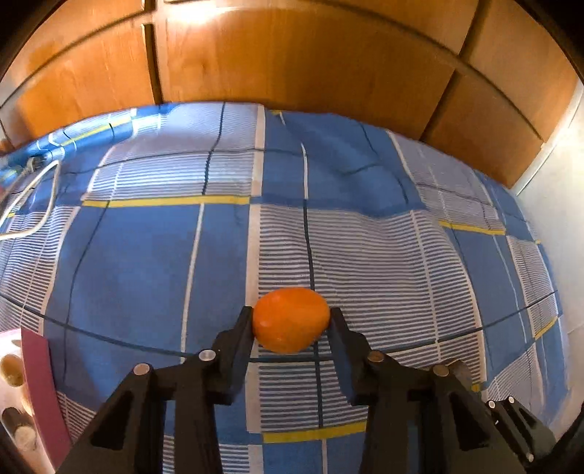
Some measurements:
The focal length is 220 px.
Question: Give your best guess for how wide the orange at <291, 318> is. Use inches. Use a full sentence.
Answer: Edge to edge, the orange at <291, 318> spans 1.5 in.

